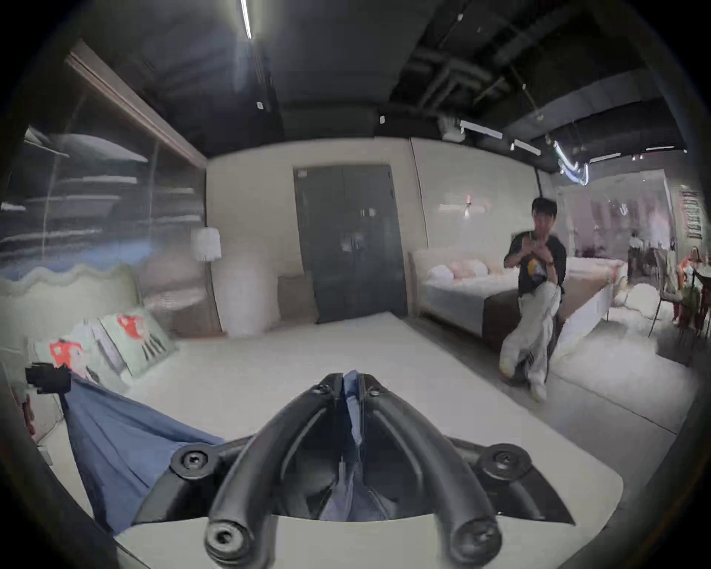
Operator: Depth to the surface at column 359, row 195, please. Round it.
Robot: 2.8 m
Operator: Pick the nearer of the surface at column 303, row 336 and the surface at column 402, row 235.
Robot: the surface at column 303, row 336
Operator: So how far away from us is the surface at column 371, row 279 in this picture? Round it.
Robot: 3.0 m
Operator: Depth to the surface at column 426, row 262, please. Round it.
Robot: 2.9 m
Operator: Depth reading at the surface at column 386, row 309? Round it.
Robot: 3.1 m
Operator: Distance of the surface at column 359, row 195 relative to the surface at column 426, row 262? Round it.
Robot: 1.4 m
